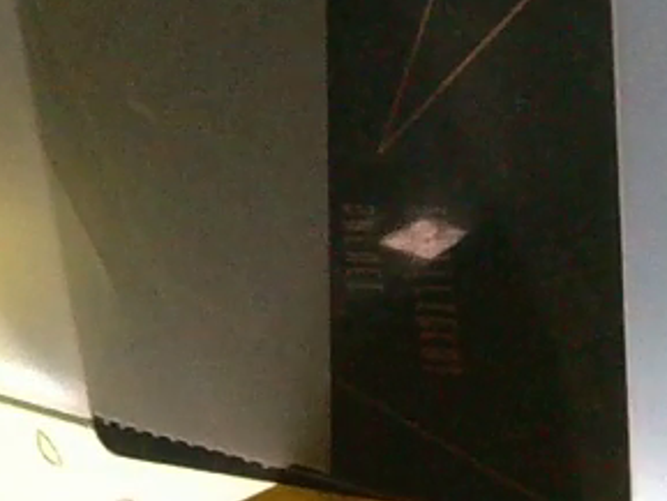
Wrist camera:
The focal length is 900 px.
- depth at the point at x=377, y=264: 77 mm
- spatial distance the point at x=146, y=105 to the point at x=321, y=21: 20 mm
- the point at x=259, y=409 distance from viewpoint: 86 mm
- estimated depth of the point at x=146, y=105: 83 mm
